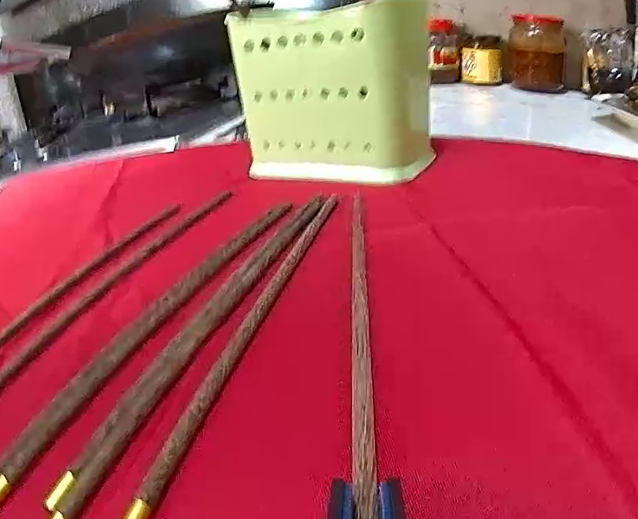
<question>What depth does the camera see pixel (9, 293) at in cm? Round it.</question>
<answer>29 centimeters</answer>
<question>Now determine: pixel (417, 193) or pixel (372, 445), which is farther from the camera?</question>
<answer>pixel (417, 193)</answer>
<question>I need to know if pixel (619, 295) is closer than 40 centimeters to the camera.</question>
<answer>yep</answer>
<question>Along the viewing direction, how far away is pixel (447, 476) in cm? Round it.</question>
<answer>13 centimeters</answer>
<question>Estimate the distance from the camera to pixel (514, 158). (Unit: cm) Round it.</question>
<answer>38 centimeters</answer>
<question>What distance is pixel (446, 428) from the camera at in cm? Round it.</question>
<answer>15 centimeters</answer>
<question>Tell me how far it is between pixel (9, 293) and pixel (447, 476). (Unit: cm) Round it.</question>
<answer>31 centimeters</answer>
